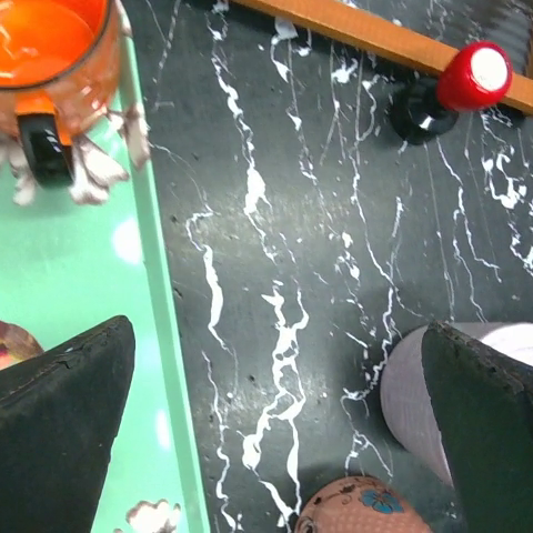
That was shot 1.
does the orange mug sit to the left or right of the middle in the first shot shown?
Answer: left
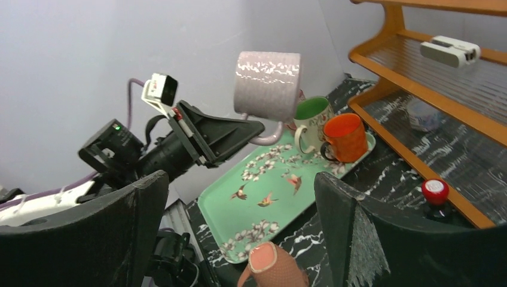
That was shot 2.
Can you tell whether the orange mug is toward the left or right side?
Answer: right
